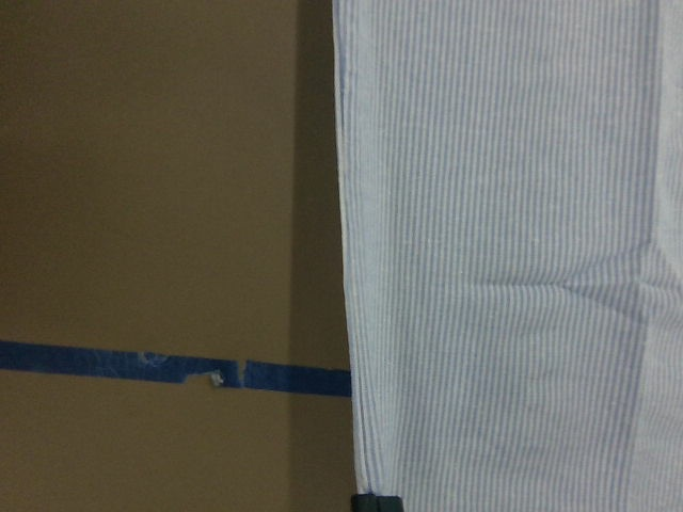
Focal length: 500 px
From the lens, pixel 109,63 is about 17.6 cm away.
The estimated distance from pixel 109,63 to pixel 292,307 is 10.9 cm.
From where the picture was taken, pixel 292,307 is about 18.5 cm away.
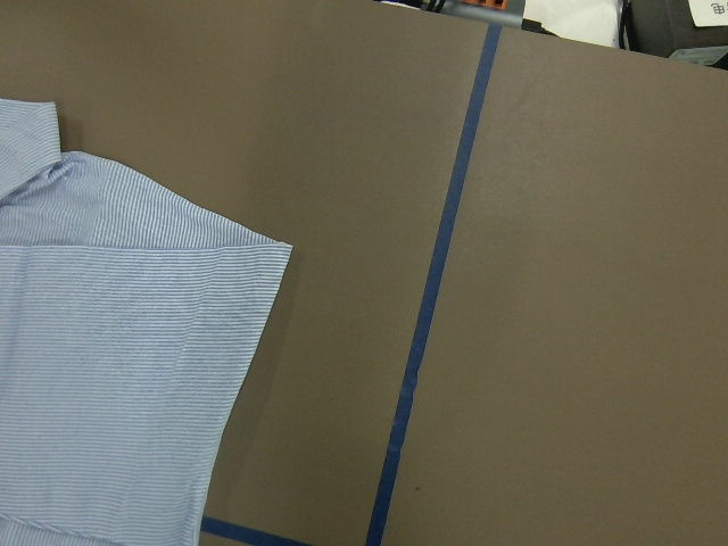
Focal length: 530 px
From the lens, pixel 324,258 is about 38.0 cm away.
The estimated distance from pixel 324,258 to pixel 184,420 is 14.7 cm.
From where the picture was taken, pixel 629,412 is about 35.6 cm away.
